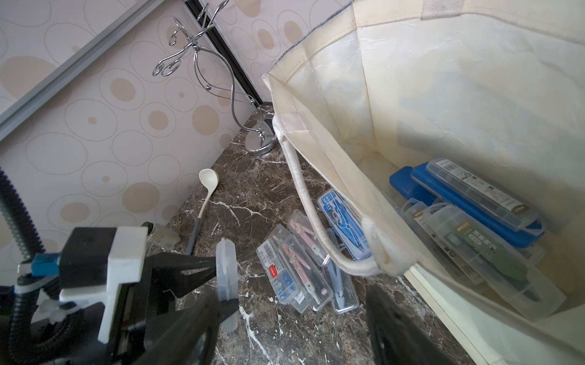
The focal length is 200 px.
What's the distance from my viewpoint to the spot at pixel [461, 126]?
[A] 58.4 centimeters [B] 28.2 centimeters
[B]

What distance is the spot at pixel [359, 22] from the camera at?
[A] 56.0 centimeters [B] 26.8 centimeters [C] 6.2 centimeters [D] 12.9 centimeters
[B]

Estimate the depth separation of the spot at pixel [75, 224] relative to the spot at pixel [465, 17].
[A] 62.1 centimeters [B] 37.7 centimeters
[B]

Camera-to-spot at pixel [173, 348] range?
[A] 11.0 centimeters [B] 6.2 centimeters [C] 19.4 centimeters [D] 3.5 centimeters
[B]

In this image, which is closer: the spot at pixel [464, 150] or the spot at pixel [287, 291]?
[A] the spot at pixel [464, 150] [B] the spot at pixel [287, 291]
[A]

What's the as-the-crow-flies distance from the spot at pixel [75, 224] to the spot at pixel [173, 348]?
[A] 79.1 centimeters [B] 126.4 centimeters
[A]

